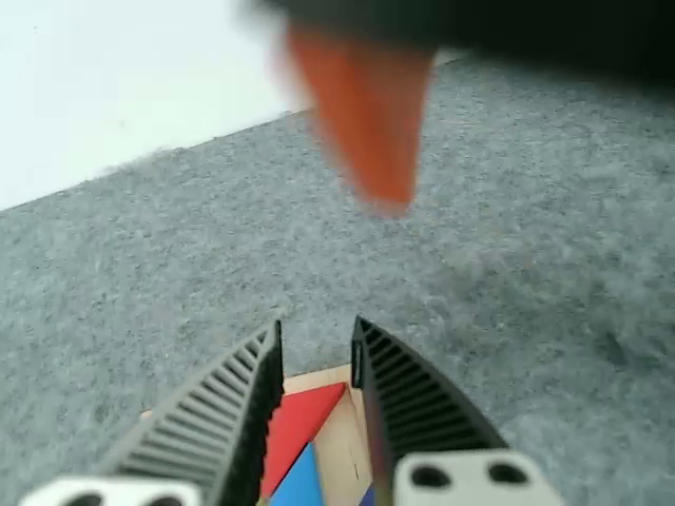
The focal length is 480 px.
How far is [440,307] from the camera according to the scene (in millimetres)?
266

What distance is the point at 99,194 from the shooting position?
371 mm

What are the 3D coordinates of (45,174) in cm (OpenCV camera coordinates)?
(-24.6, -6.9, 40.4)

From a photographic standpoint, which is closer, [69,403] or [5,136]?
[69,403]

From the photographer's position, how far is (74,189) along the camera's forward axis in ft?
1.25

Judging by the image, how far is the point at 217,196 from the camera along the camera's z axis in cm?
34.9

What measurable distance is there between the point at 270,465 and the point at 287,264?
0.401 ft

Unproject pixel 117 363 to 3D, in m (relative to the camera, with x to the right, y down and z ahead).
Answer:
(-0.124, 0.061, 0.271)

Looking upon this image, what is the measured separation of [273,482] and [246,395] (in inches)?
5.41

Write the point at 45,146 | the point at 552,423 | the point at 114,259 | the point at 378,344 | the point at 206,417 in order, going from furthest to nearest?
the point at 45,146 → the point at 114,259 → the point at 552,423 → the point at 378,344 → the point at 206,417

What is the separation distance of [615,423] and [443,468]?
0.622 ft

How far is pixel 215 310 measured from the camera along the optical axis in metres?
0.28

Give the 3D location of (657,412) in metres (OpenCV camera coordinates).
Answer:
(0.148, 0.072, 0.220)

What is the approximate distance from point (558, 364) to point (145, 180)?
1.030 feet

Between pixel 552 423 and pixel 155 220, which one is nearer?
pixel 552 423

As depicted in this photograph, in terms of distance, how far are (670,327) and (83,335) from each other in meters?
0.33

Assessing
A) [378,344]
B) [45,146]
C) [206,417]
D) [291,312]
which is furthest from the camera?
[45,146]

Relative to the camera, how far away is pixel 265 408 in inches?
4.20

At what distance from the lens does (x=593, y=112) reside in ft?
1.17

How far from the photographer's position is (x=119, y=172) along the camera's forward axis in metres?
0.39

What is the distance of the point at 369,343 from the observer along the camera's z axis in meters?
0.11

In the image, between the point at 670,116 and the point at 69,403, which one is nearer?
the point at 69,403

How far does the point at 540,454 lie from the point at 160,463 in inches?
7.46
